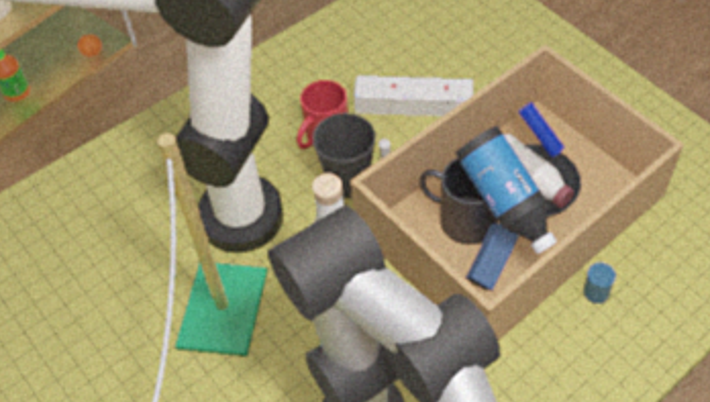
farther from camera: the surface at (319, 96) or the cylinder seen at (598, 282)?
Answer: the surface at (319, 96)
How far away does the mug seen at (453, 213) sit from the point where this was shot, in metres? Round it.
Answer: around 1.2m
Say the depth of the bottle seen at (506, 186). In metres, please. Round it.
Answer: around 1.1m
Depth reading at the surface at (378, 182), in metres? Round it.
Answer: around 1.3m
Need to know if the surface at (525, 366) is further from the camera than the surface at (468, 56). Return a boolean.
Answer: false
